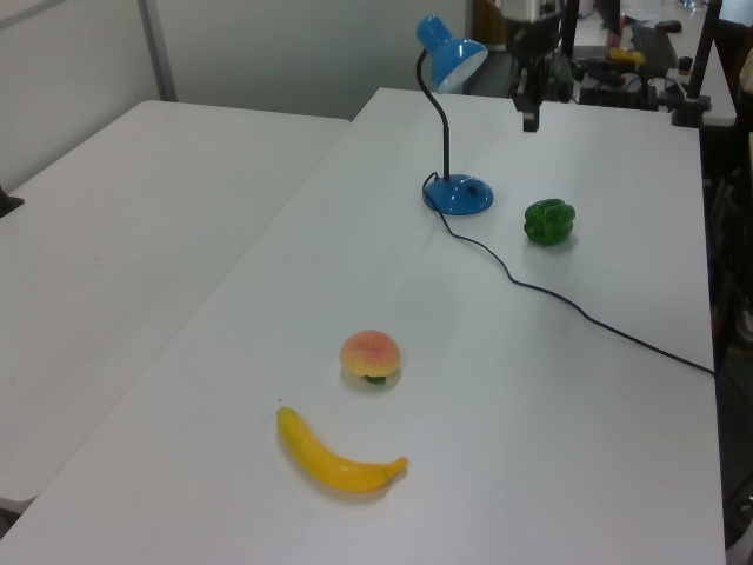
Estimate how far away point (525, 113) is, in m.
1.085
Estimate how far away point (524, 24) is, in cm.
100.2
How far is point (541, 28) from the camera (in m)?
0.980
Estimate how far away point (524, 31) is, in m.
0.993
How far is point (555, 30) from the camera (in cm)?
99.6
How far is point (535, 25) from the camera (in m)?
0.984
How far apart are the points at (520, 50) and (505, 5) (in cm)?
6.4
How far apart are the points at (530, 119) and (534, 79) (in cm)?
7.0
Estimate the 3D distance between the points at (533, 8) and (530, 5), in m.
0.007
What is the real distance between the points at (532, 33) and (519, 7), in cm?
4.1
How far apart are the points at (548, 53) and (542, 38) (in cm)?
2.6
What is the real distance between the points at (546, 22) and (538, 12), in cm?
3.3
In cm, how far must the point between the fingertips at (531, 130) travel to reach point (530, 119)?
2.8
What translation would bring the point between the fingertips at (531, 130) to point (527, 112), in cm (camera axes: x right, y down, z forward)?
-1.2, -2.0, -3.1
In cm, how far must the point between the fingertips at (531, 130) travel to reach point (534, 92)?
7.0
